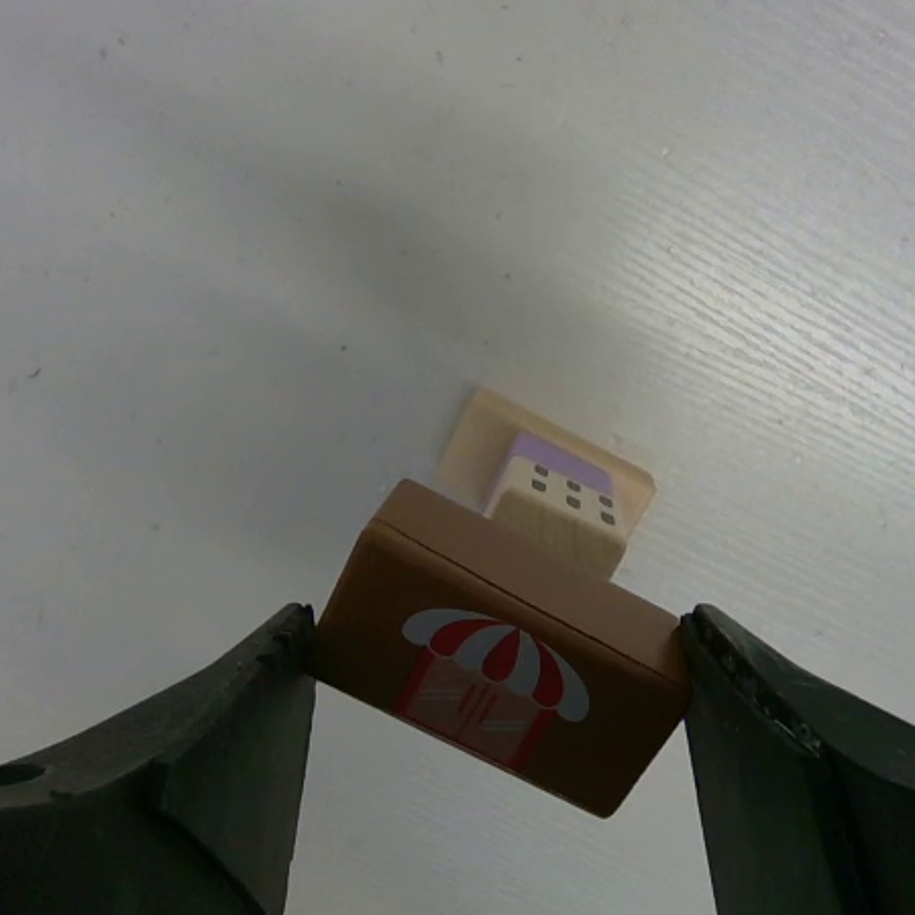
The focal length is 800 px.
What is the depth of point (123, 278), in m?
0.24
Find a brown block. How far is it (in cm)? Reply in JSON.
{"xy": [461, 630], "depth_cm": 12.9}
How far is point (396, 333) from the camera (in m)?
0.23
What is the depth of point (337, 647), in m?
0.13
